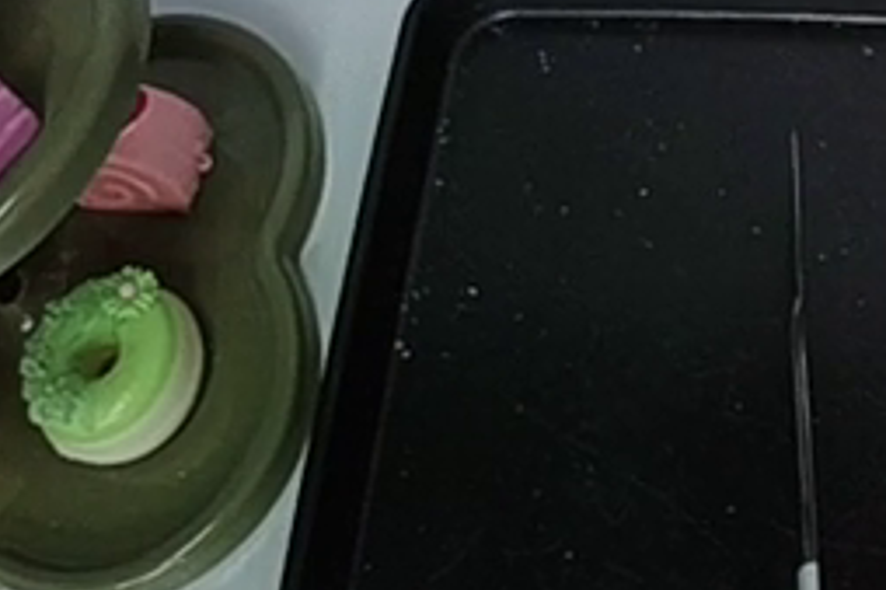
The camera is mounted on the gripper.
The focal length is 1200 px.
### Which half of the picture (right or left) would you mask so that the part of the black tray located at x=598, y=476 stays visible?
left

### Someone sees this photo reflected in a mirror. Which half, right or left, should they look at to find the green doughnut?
right

